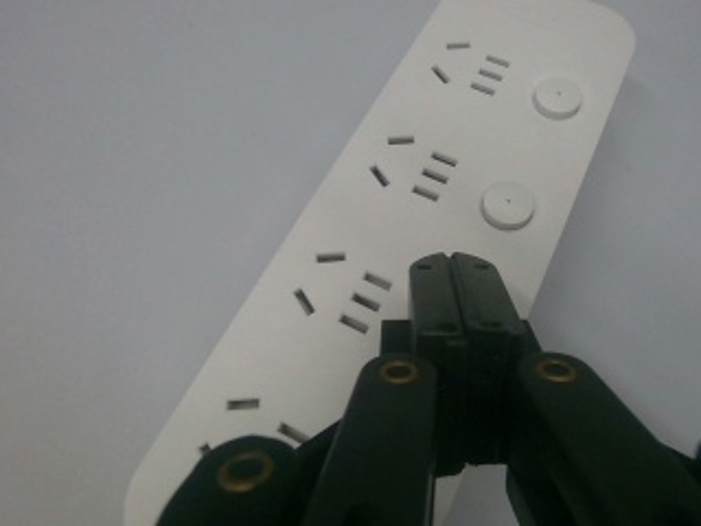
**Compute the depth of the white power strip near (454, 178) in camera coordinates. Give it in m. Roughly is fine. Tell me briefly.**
The depth of the white power strip near (454, 178) is 0.13 m.

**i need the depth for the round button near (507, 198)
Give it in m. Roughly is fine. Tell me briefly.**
From the lens, the round button near (507, 198) is about 0.13 m away.

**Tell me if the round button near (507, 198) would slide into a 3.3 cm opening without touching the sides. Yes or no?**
yes

